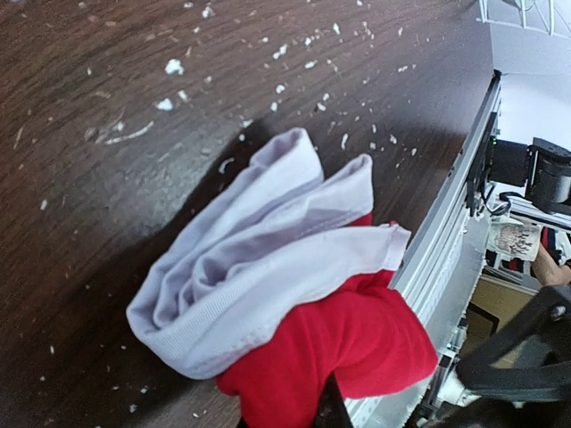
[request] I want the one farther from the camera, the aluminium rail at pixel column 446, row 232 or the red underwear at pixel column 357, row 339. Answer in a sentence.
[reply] For the aluminium rail at pixel column 446, row 232 versus the red underwear at pixel column 357, row 339, the deeper object is the aluminium rail.
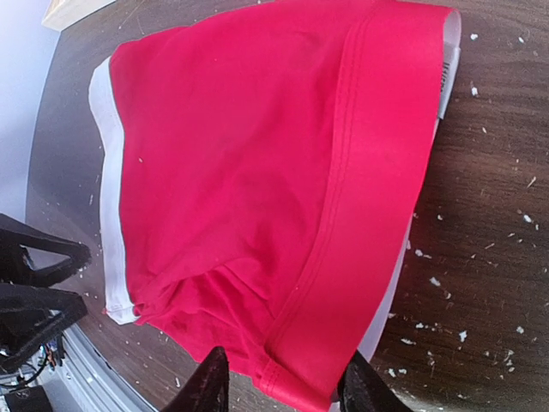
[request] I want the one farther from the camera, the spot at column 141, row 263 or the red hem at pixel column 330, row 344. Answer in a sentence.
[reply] For the spot at column 141, row 263 versus the red hem at pixel column 330, row 344, the deeper object is the spot at column 141, row 263.
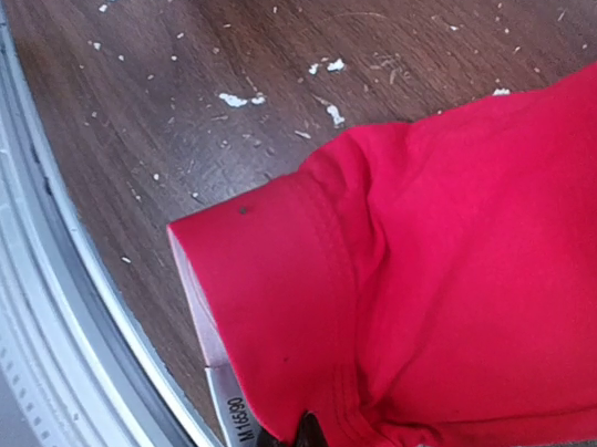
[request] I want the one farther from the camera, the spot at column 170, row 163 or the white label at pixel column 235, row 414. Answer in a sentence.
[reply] For the spot at column 170, row 163 versus the white label at pixel column 235, row 414, the deeper object is the spot at column 170, row 163.
